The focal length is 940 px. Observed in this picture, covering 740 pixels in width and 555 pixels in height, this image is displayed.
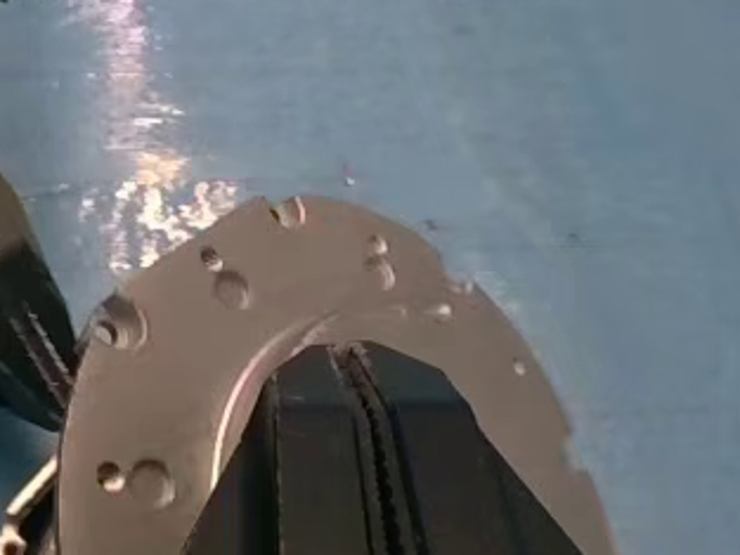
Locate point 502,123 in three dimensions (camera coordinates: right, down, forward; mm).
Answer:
(36, -43, 266)

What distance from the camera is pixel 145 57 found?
25.3cm

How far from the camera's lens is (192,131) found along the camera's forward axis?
0.241m

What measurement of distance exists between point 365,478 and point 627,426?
155mm

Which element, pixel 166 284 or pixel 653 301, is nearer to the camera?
pixel 166 284

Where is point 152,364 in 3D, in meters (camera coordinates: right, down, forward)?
(-0.024, 0.010, 0.099)

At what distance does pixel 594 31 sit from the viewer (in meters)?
0.297

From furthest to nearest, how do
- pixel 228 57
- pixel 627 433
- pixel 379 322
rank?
pixel 228 57 > pixel 627 433 > pixel 379 322

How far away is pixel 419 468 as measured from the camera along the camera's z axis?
7.5 cm

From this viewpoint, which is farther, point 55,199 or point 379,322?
point 55,199

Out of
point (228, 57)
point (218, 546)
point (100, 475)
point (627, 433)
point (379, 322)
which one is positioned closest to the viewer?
point (218, 546)

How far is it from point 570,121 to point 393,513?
8.52 inches

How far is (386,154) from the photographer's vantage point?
0.821 feet

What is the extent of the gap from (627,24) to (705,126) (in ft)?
0.145

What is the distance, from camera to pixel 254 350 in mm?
105

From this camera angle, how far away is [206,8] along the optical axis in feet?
0.885

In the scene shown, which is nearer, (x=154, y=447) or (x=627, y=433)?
(x=154, y=447)

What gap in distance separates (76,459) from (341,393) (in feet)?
0.094

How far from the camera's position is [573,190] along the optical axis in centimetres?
25.7

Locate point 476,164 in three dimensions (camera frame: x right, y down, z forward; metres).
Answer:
(0.028, -0.030, 0.255)

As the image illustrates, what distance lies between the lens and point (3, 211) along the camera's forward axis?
0.165m

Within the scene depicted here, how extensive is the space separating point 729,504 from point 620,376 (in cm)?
3.5
